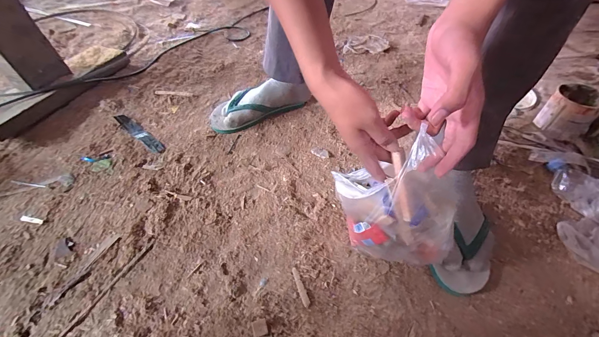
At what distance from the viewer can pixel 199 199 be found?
605mm

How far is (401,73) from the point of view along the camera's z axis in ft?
3.011

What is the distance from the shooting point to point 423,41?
42.39 inches

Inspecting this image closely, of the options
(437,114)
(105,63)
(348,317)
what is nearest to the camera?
(437,114)

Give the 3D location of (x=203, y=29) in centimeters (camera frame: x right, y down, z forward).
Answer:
(-38.1, -55.5, 110.0)

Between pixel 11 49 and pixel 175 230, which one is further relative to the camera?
pixel 11 49

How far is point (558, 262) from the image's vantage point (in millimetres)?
532

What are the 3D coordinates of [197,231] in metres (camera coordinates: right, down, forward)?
(-0.206, 0.127, 0.558)

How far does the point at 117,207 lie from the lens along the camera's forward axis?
23.19 inches

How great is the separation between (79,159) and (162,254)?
34.5cm

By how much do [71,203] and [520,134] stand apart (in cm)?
110.9

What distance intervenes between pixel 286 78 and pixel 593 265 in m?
0.737

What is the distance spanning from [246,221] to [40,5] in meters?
1.458

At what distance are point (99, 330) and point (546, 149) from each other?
3.360ft

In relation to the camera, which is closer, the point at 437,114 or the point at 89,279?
the point at 437,114

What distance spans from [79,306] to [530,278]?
0.809m

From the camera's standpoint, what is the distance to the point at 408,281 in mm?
508

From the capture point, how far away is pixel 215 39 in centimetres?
103.8

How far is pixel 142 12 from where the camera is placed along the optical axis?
1.166 meters

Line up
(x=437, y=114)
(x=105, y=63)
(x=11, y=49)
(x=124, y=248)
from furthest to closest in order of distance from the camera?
(x=105, y=63)
(x=11, y=49)
(x=124, y=248)
(x=437, y=114)

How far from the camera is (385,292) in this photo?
0.493 meters

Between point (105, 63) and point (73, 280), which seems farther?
point (105, 63)

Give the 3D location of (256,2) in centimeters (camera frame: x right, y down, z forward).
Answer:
(-19.0, -73.5, 122.7)
